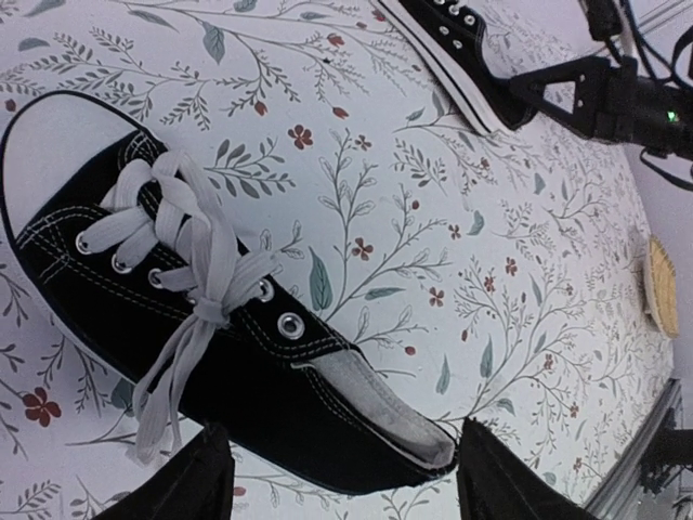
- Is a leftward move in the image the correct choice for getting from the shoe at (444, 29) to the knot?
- yes
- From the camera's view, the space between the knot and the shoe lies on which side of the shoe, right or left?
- left
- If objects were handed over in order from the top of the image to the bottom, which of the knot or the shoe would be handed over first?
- the shoe
